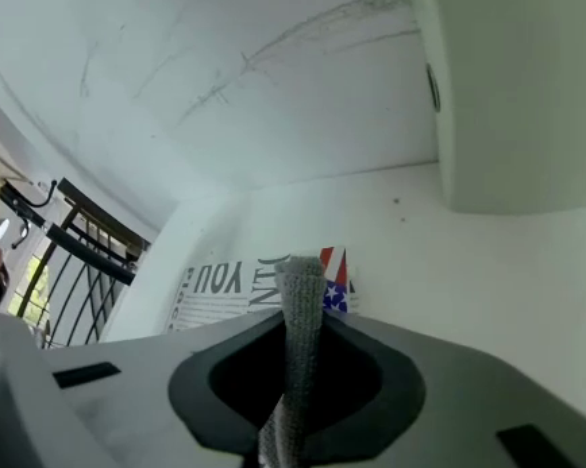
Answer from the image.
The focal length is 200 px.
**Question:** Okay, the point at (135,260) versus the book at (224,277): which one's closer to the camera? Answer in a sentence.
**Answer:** Between the point at (135,260) and the book at (224,277), the one more in the foreground is the book at (224,277).

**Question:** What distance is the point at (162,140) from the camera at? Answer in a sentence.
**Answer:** The distance from the camera to the point at (162,140) is 250 mm.

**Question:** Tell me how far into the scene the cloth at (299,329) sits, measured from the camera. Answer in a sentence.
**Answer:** The camera is separated from the cloth at (299,329) by 89 mm.

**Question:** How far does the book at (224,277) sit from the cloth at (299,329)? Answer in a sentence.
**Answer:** Measured point to point, the cloth at (299,329) and the book at (224,277) are 98 mm apart.

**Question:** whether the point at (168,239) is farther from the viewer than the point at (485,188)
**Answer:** Yes.

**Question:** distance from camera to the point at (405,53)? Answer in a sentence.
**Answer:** The camera is separated from the point at (405,53) by 92 mm.

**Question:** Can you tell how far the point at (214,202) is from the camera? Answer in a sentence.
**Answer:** In camera coordinates, the point at (214,202) has a depth of 331 mm.

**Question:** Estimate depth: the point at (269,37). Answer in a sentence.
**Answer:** The distance from the camera to the point at (269,37) is 109 mm.

